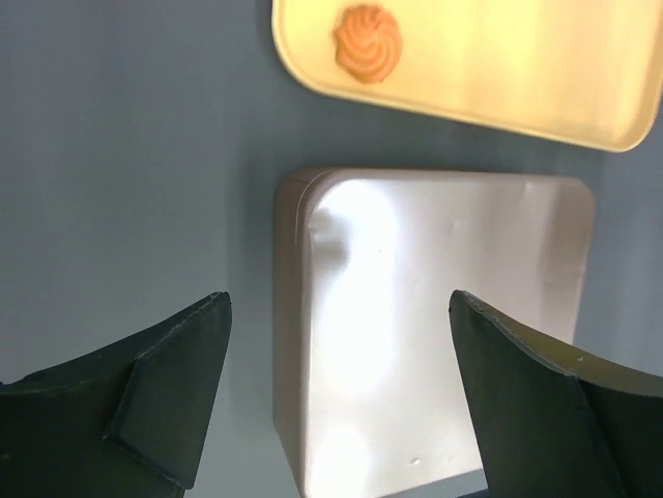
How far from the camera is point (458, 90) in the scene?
0.863 feet

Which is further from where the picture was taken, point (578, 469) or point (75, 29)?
point (75, 29)

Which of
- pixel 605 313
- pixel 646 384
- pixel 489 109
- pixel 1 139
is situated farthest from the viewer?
pixel 605 313

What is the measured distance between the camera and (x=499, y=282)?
22.5 centimetres

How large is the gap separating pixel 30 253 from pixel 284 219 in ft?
0.415

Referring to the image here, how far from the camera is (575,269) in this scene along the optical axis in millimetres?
245

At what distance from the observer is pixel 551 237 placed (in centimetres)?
23.3

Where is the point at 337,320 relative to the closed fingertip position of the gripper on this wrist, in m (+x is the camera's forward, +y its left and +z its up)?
(0.044, 0.001, -0.014)

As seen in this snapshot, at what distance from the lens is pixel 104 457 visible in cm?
7.3

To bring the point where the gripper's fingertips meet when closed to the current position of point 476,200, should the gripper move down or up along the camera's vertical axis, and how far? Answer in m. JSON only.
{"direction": "up", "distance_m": 0.044}

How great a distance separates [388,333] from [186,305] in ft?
0.378

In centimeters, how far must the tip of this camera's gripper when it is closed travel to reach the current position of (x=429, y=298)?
7.7

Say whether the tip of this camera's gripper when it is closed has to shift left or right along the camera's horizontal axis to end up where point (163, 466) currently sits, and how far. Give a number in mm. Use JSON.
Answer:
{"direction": "left", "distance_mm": 42}

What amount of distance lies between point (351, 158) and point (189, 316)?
6.29 inches

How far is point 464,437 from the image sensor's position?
0.240 metres

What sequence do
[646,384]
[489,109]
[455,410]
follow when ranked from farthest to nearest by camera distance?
[489,109] → [455,410] → [646,384]

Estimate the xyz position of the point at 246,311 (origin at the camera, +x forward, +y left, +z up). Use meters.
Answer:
(0.243, 0.054, -0.037)

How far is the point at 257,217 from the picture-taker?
9.23 inches

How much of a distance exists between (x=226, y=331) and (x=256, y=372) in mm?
119

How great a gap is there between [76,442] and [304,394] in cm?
14.1

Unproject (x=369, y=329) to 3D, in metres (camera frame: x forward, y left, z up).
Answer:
(0.200, -0.016, -0.039)

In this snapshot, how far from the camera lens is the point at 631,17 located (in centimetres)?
30.3

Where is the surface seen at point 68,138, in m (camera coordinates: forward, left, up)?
(0.194, 0.130, 0.054)

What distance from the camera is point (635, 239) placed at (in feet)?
1.173

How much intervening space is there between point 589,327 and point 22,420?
1.345 feet

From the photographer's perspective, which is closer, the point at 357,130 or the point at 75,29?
the point at 75,29

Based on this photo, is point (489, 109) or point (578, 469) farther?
point (489, 109)
